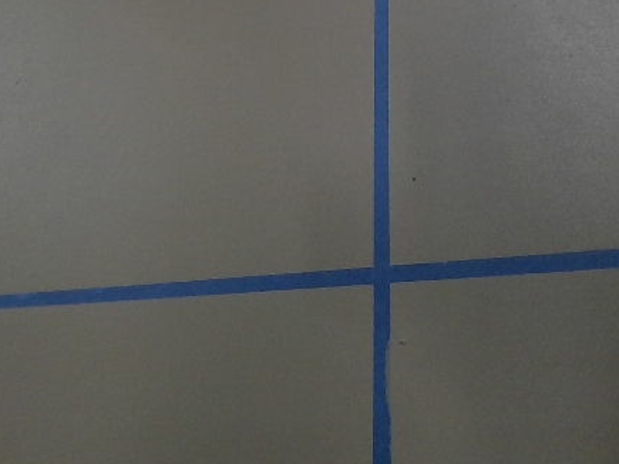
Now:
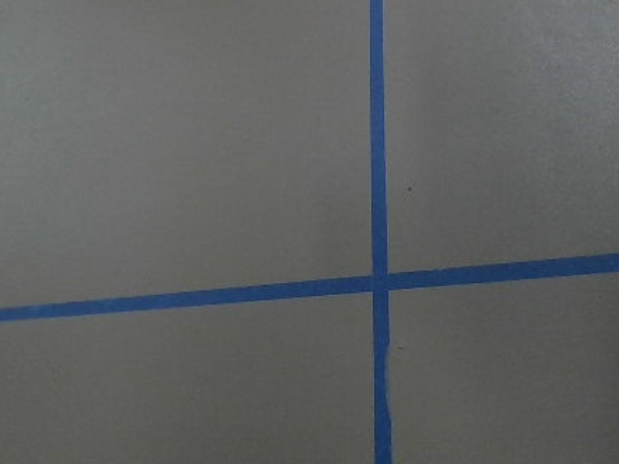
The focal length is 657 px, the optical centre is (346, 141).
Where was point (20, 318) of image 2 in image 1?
[6, 306]
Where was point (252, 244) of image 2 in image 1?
[249, 233]
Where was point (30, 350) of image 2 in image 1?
[16, 340]
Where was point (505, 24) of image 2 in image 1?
[515, 11]
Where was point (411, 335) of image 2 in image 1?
[414, 329]
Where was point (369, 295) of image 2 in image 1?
[370, 287]
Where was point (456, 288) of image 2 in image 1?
[460, 281]
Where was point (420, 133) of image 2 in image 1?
[425, 121]
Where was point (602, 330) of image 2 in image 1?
[613, 328]
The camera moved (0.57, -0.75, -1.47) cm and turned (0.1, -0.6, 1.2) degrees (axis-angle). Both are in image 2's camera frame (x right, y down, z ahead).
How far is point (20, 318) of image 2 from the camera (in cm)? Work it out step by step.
In image 1: (6, 306)
Lens distortion: small
Without the rotation = (6, 306) rotated by (-0.1, 0.6, -1.2) degrees = (18, 313)
Shift in y = 313 − 318 = -5 px, too small to triangulate
Depth ≈ 48.8 cm
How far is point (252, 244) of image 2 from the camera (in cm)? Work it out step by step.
In image 1: (249, 233)
Lens distortion: small
Without the rotation = (249, 233) rotated by (-0.1, 0.6, -1.2) degrees = (258, 236)
Shift in y = 236 − 244 = -8 px, too small to triangulate
Depth ≈ 44.0 cm
